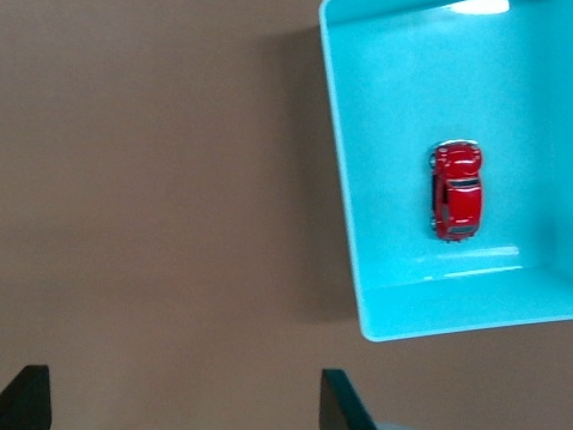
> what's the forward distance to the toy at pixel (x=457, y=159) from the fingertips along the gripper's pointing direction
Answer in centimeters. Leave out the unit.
31.9
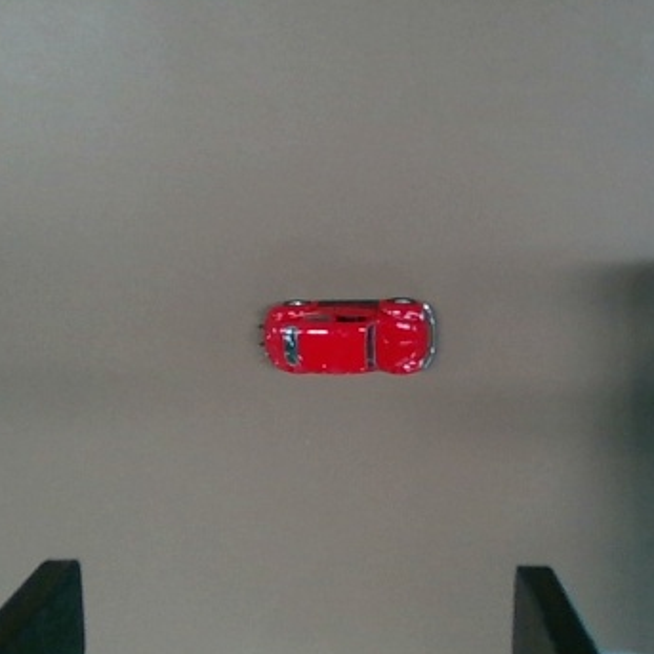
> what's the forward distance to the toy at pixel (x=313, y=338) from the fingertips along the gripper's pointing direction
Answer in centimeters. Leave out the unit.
30.3
